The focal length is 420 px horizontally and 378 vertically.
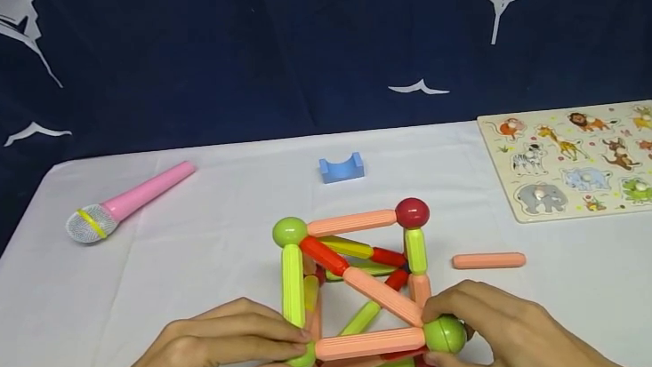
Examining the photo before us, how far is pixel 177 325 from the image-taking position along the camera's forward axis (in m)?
0.29

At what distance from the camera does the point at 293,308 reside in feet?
1.19

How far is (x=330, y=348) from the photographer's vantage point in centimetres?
34.0

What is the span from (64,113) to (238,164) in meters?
0.24

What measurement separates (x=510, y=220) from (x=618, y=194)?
0.16m

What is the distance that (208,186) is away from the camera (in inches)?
25.50

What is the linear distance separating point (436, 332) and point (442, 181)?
0.31 meters

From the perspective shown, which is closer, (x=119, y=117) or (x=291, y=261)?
(x=291, y=261)

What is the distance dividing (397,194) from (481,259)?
6.07 inches

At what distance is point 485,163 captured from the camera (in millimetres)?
606

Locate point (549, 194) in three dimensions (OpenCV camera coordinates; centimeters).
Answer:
(30.7, 1.7, 55.4)

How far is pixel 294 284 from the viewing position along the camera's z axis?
37.8 centimetres

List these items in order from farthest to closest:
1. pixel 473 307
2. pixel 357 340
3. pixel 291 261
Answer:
pixel 291 261
pixel 357 340
pixel 473 307

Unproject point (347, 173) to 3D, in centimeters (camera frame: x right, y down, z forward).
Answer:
(3.2, -1.7, 61.5)

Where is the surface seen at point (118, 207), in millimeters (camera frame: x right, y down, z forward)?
(-275, 35, 607)

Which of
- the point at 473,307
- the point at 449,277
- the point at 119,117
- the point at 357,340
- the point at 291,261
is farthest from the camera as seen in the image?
the point at 119,117

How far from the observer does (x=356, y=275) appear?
38.2 centimetres

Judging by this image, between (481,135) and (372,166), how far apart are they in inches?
7.21

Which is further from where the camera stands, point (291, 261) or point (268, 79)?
point (268, 79)

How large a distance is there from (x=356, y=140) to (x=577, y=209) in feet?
1.12

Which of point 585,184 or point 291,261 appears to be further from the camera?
point 585,184

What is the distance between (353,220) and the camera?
0.41 metres

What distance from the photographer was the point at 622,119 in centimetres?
62.4
